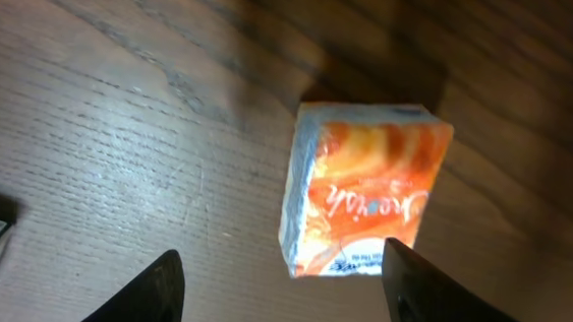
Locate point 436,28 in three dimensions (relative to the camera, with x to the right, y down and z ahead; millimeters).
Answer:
(58, -52, 129)

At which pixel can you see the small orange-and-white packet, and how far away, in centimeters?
(362,187), 11.4 centimeters

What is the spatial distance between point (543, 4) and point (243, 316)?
8.07 inches

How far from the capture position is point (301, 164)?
0.390 feet

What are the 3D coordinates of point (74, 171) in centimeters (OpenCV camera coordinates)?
(-8.8, 0.4, 13.3)

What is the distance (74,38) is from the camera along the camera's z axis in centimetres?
11.0

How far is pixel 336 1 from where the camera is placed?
118mm

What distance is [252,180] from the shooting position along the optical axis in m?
0.148

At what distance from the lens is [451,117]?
0.489 ft

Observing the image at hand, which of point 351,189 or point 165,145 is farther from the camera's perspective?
point 165,145

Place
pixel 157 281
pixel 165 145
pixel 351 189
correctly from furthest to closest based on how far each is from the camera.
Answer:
pixel 165 145 > pixel 351 189 > pixel 157 281

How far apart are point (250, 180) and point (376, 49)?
0.248ft

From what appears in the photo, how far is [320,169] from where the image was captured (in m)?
0.109

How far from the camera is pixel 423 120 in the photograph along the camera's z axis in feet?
0.386

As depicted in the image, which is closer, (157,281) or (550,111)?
(157,281)

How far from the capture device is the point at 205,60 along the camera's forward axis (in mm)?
121

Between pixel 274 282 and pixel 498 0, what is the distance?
0.165m
